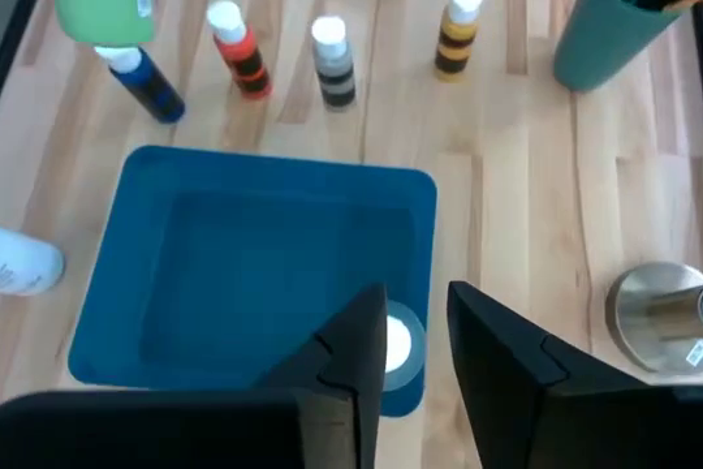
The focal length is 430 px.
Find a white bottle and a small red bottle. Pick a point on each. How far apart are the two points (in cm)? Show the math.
White bottle: at (16, 261), depth ≈ 33.3 cm
Small red bottle: at (236, 41), depth ≈ 35.6 cm
Gap in the image plane ≈ 25.0 cm
Depth gap = 35.6 − 33.3 = 2.3 cm
Straight-line distance = √(gap in the image plane² + depth gap²) = √(25.0² + 2.3²) = 25.1 cm
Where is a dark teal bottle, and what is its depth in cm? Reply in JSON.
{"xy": [612, 28], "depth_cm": 34.5}
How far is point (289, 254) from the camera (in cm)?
38.8
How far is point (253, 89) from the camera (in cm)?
41.6
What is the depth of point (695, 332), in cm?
31.6
